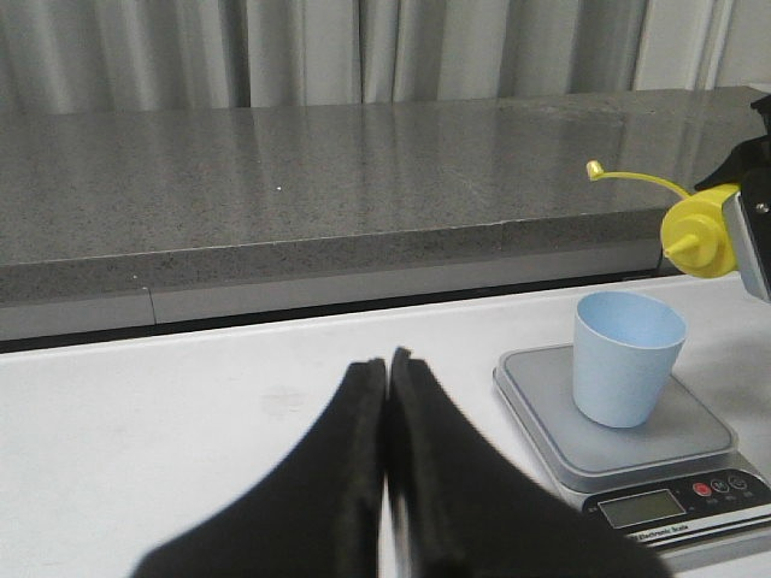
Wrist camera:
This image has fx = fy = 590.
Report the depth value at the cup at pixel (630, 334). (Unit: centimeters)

Looks like 45.3 centimeters.

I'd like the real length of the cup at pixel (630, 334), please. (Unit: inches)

It's 3.9 inches long.

